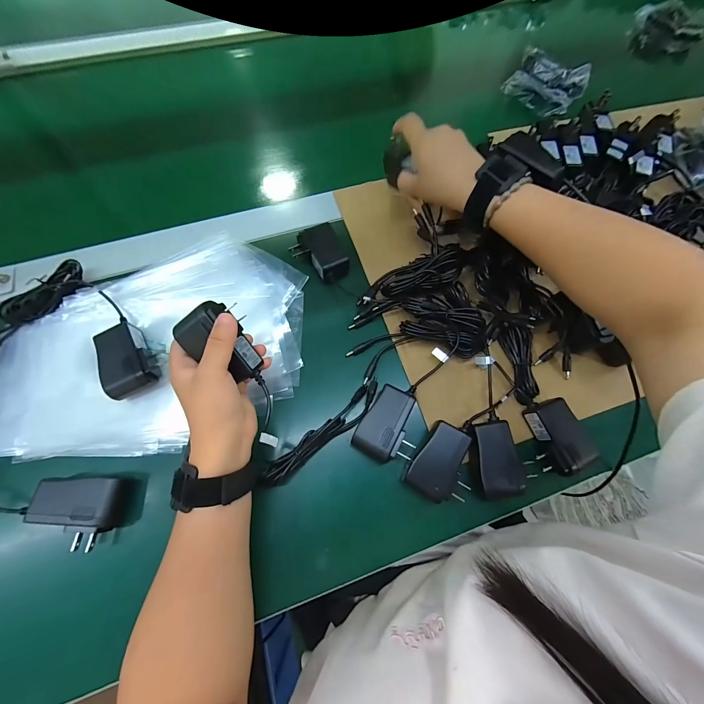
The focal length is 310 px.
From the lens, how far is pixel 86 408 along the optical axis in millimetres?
318

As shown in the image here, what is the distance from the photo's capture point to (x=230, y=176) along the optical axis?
725 millimetres

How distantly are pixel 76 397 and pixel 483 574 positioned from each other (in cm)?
40.4

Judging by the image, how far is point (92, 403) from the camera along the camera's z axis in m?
0.32

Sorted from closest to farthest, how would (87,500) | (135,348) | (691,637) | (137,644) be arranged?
(691,637)
(137,644)
(87,500)
(135,348)

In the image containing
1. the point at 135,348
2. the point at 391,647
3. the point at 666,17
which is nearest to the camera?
the point at 391,647

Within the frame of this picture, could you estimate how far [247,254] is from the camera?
39.1 cm

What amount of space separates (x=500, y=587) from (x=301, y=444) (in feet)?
0.61

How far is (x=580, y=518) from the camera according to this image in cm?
60.5

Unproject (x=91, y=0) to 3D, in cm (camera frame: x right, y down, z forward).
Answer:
(-127.5, -171.9, 150.4)

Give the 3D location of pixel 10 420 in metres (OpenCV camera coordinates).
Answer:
(-0.352, 0.071, 0.318)

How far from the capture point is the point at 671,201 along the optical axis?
0.39 m

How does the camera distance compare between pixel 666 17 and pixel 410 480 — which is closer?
pixel 410 480

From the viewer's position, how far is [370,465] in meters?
0.33

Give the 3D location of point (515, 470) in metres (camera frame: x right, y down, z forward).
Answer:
(0.159, 0.115, 0.300)

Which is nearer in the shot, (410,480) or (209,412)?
(209,412)

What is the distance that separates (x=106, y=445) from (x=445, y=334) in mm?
373

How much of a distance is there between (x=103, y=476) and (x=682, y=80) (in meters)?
2.04

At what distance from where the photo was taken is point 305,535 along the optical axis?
0.29m

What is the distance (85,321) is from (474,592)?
0.44 metres

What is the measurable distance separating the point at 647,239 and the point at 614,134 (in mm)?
339

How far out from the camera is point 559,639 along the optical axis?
15.3cm
